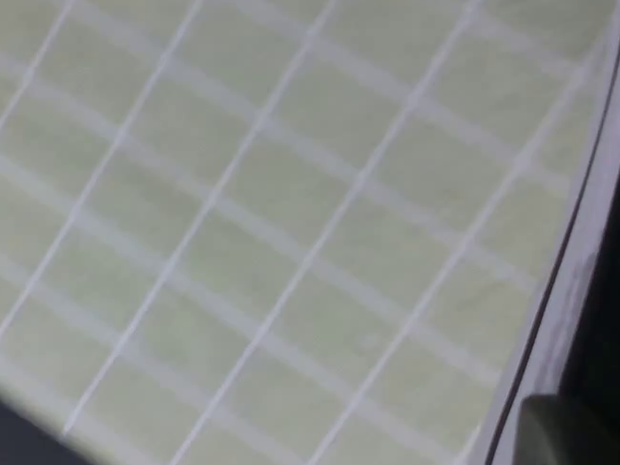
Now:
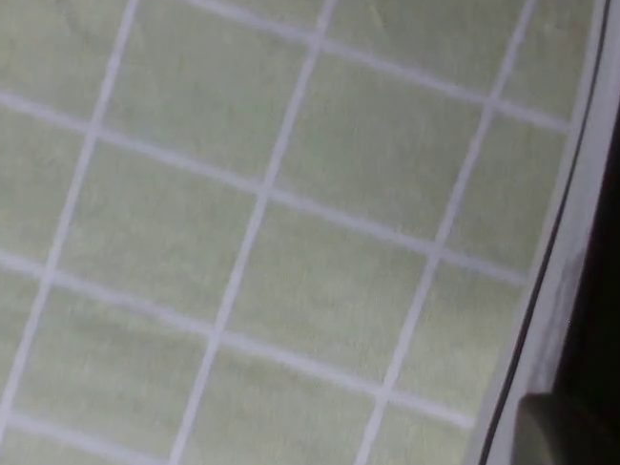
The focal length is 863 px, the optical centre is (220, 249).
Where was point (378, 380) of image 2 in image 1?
[295, 251]
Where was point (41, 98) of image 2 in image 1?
[140, 32]
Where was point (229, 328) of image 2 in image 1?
[214, 197]
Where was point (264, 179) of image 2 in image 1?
[257, 112]
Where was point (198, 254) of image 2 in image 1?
[208, 147]
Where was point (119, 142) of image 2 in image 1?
[178, 69]
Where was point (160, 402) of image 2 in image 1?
[163, 231]
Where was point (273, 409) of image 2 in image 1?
[228, 252]
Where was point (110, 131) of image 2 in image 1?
[175, 61]
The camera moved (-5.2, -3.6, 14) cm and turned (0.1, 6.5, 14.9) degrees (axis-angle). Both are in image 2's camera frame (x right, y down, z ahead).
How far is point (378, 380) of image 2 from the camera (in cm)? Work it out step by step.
In image 1: (295, 251)
Lens distortion: small
Without the rotation = (295, 251) rotated by (-0.1, -6.5, -14.9) degrees = (196, 246)
Parallax in x = 196 - 378 = -182 px
Pixels from centre = 196 - 220 = -24 px
Depth = (focal length * move right - pixels from centre * move ahead) / parallax = (863 * (-5.2) - (-24) * 14) / (-182) = (-4487.6 - (-336)) / (-182) = -4151.6 / (-182) = 22.8 cm
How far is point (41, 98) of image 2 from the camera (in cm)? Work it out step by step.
In image 1: (140, 32)
Lens distortion: small
Without the rotation = (140, 32) rotated by (-0.1, -6.5, -14.9) degrees = (-14, 70)
Parallax in x = -14 - 41 = -55 px
Pixels from centre = -14 - 220 = -234 px
Depth = (focal length * move right - pixels from centre * move ahead) / parallax = (863 * (-5.2) - (-234) * 14) / (-55) = (-4487.6 - (-3276)) / (-55) = -1211.6 / (-55) = 22.0 cm
